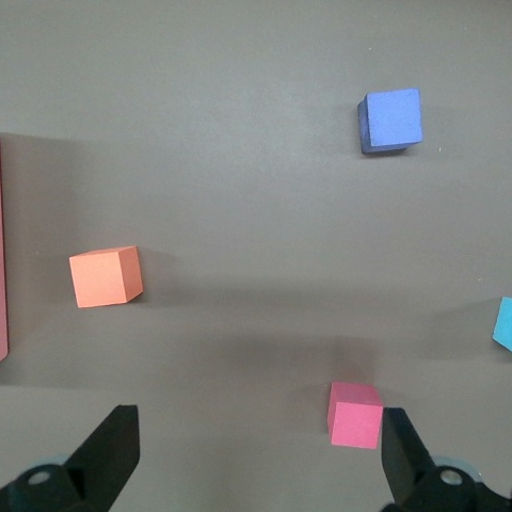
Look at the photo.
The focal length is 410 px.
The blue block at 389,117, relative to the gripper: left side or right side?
Right.
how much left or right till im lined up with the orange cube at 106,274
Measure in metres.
0.205 m left.
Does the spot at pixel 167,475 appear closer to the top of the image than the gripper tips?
No.
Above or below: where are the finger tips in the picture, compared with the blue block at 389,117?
Below.
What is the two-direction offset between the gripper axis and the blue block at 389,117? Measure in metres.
0.124 m right, then 0.196 m up.
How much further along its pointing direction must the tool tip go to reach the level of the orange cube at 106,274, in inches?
12.7 in.
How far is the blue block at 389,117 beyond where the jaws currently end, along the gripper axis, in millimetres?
317 mm.
